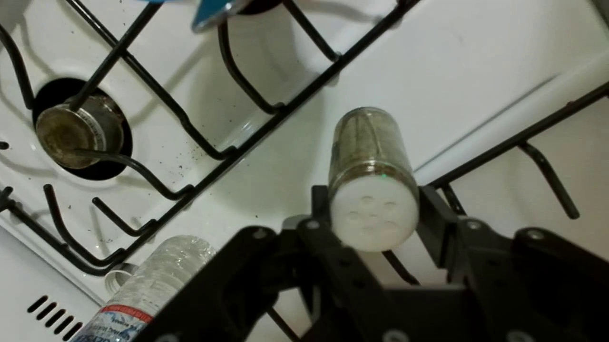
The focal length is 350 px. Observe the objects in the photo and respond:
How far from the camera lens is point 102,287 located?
379 millimetres

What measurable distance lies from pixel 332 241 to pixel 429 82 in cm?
18.5

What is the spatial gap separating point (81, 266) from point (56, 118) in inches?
6.29

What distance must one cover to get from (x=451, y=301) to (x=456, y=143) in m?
0.199

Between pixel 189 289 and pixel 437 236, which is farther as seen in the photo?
pixel 437 236

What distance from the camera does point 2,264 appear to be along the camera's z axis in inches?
13.72

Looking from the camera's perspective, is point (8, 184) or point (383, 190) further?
point (8, 184)

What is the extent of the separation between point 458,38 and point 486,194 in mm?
117

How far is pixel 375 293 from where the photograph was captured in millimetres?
84

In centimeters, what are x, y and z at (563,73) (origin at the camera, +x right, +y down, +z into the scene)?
(17.4, -6.7, 23.7)

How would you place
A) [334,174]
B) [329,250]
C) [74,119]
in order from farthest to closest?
[74,119] > [334,174] > [329,250]

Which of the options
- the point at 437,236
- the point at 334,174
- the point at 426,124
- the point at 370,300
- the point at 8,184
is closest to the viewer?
the point at 370,300

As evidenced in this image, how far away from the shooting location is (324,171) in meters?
0.294

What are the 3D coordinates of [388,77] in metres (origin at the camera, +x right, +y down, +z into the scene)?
(0.061, -0.070, 0.259)

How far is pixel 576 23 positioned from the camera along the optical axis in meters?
0.227

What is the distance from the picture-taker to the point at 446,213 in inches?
5.41

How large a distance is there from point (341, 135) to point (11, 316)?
367mm

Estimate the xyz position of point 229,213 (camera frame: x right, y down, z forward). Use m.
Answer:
(-0.072, 0.039, 0.323)

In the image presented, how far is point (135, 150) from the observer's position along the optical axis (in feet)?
1.109

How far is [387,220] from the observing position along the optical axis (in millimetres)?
150

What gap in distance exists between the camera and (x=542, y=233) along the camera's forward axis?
0.118m

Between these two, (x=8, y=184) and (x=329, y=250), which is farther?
(x=8, y=184)
